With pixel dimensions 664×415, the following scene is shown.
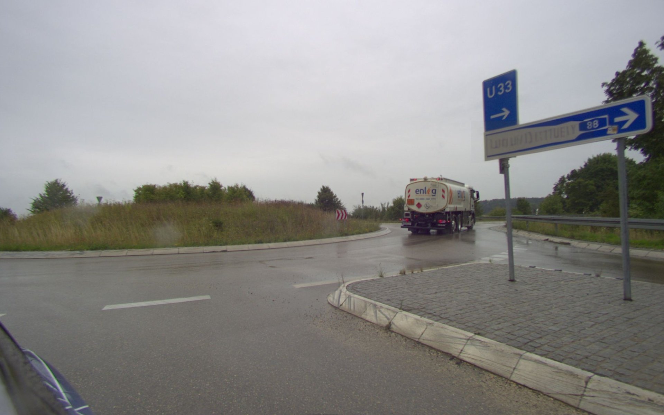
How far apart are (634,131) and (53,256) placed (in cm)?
1435

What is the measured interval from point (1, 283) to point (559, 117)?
10.7 m

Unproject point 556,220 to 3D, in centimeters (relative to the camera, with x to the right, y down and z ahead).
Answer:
(1006, 62, 1510)

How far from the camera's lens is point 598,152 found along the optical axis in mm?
4731

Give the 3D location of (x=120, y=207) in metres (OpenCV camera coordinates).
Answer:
(-10.68, 0.07, 17.82)

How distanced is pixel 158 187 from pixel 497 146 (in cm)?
2040

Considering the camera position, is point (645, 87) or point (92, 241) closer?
point (645, 87)

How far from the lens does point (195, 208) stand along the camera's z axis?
60.7 ft

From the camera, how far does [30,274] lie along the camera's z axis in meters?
8.23

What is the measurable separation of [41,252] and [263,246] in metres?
7.20

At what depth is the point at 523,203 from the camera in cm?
6384

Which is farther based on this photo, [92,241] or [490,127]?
[92,241]

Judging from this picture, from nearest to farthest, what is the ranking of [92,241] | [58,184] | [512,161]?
[512,161] → [92,241] → [58,184]

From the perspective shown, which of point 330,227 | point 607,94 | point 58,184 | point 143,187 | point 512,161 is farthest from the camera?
point 58,184

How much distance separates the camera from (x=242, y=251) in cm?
1230

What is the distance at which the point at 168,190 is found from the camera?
21.5 meters

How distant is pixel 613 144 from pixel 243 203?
18.6 meters

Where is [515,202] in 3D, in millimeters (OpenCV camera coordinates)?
(35583, -689, 65211)

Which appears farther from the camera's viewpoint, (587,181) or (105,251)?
(587,181)

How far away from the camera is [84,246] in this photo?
12057 millimetres

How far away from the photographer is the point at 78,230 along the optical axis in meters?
13.1

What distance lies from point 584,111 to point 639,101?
0.59 meters

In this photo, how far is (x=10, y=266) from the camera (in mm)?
9679
